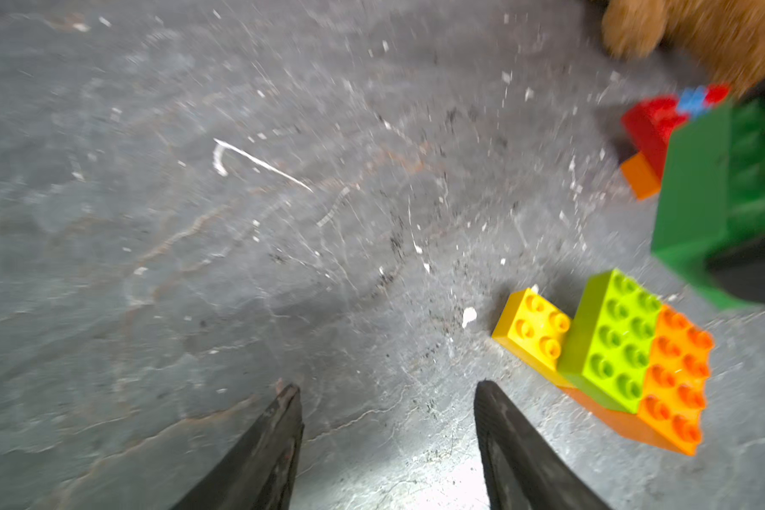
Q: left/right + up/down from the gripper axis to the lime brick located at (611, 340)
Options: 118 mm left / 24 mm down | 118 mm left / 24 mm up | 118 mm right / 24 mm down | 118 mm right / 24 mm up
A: 118 mm right / 24 mm down
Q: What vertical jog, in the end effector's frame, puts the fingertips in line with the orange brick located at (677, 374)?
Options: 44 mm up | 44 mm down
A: 44 mm down
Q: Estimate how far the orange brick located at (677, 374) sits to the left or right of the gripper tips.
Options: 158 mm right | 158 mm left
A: 158 mm right
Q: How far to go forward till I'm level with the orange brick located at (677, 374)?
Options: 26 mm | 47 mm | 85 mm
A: 47 mm
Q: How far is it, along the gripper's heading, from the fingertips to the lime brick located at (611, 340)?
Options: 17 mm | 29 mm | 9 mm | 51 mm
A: 51 mm
